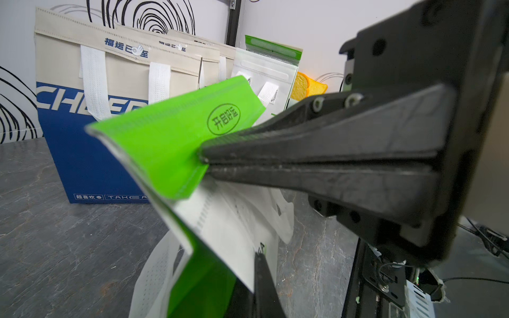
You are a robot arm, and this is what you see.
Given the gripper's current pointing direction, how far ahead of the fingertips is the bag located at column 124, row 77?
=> The bag located at column 124, row 77: 21.1 cm.
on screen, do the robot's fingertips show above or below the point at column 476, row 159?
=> The robot's fingertips appear below the point at column 476, row 159 in the shot.
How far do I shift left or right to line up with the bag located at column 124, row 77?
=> Estimate: 18.1 cm left.
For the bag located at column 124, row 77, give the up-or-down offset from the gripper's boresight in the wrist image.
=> About 7.3 cm up.
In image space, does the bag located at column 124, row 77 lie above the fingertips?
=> Yes.
